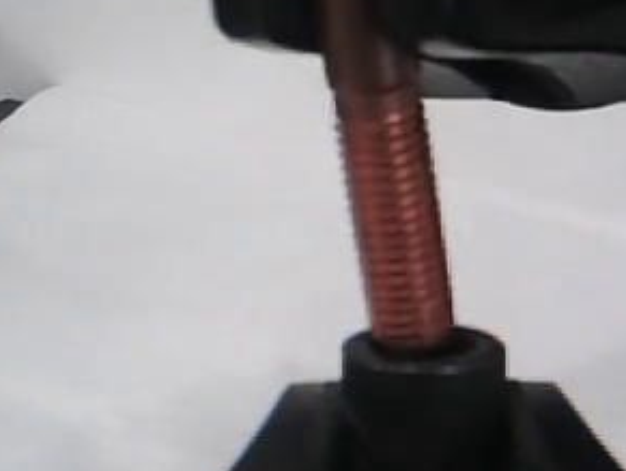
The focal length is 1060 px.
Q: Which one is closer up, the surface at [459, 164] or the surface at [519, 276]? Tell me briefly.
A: Going with the surface at [519, 276].
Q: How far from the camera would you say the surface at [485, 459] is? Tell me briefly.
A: I'd say 105 mm.
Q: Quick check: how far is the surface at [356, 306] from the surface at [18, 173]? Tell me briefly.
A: They're about 276 mm apart.
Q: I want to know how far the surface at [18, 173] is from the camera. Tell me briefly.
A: I'd say 762 mm.
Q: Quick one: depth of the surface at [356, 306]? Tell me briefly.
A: Estimated at 635 mm.
